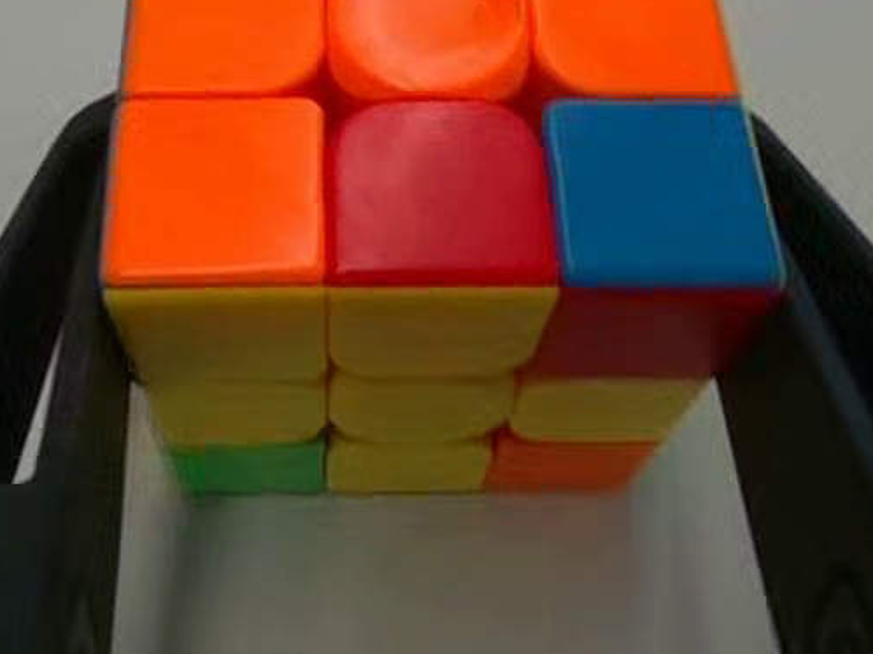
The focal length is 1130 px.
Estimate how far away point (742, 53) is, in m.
0.18
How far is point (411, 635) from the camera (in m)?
0.13
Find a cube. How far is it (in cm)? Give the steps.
Pixel: (425, 39)
Endpoints: (111, 154), (754, 154)
Apparent size = 754 - 111 = 643 px
True size ≈ 5.7 cm
Depth = focal length · true size / apparent size = 1130 · 5.7 / 643 = 10.0 cm
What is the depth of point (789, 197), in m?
0.11
